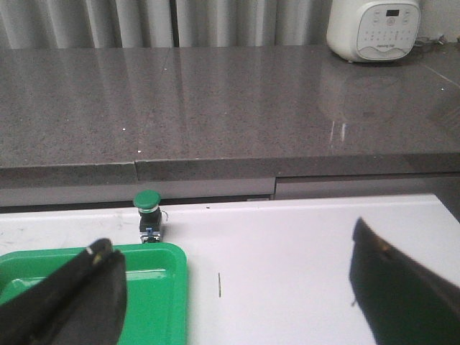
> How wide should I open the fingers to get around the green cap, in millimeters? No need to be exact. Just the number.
37
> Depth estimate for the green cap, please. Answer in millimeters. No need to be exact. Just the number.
507
